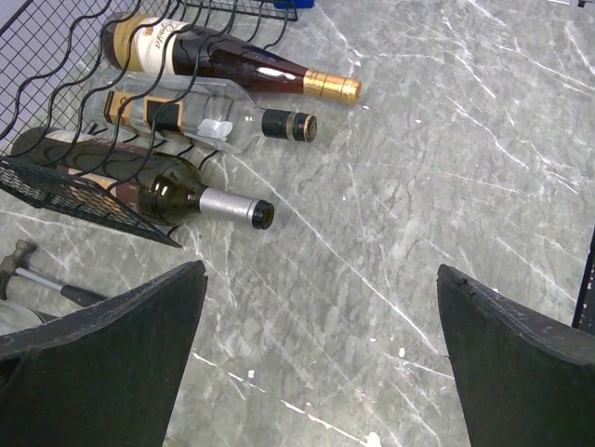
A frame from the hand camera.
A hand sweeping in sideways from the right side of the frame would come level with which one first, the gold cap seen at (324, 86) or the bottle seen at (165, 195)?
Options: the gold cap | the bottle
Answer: the gold cap
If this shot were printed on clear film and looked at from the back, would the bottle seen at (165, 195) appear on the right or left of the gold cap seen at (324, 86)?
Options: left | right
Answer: right
